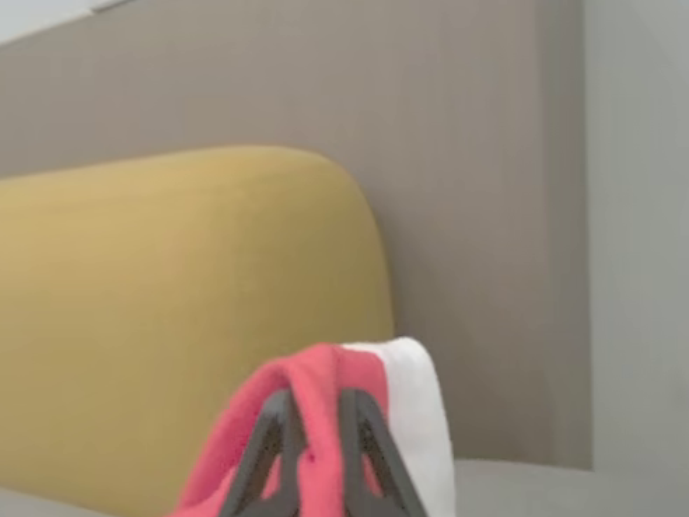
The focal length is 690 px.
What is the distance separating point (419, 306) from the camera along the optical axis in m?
0.860

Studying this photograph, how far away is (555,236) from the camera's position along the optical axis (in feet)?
2.668

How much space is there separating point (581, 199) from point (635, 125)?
119 millimetres

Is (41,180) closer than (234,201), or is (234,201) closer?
(234,201)

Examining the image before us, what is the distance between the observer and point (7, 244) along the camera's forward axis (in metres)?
0.751

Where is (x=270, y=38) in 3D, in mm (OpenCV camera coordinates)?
(-91, -268, 888)

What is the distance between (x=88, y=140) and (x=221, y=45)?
292mm

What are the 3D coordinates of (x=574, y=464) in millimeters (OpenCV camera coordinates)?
(318, 283, 924)

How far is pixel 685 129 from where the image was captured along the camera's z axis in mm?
933

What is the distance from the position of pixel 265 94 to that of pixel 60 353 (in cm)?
41.5

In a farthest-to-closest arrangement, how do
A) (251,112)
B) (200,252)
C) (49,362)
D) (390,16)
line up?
(251,112)
(390,16)
(49,362)
(200,252)

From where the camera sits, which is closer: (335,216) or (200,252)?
(200,252)

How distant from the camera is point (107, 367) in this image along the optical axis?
679mm

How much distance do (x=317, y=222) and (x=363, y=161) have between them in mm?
175

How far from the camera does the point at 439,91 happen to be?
802 millimetres

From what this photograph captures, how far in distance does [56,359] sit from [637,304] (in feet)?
2.580

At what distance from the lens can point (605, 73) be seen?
0.965m

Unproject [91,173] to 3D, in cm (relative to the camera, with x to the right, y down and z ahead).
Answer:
(-29.5, -9.8, 81.0)

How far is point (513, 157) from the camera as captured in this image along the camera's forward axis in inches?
30.69

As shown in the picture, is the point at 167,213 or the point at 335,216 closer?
the point at 167,213

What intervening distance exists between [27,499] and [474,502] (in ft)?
1.599

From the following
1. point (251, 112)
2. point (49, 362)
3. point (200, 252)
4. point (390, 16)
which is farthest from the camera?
point (251, 112)

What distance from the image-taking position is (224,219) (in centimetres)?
63.3
